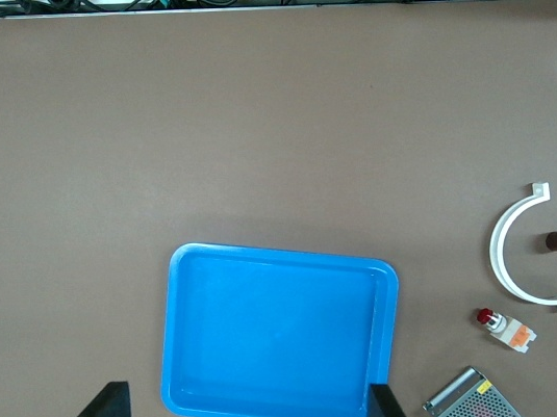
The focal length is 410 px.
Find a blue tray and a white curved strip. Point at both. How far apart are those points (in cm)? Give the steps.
Blue tray: pixel (278, 337), depth ≈ 62.0 cm
White curved strip: pixel (539, 187), depth ≈ 57.7 cm
Difference in the image plane ≈ 43.8 cm
Depth difference = 62.0 − 57.7 = 4.3 cm
Straight-line distance = √(difference in the image plane² + depth difference²) = √(43.8² + 4.3²) = 44.0 cm
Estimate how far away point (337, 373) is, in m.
0.62
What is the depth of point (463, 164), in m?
0.60
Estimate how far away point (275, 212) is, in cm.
61.0
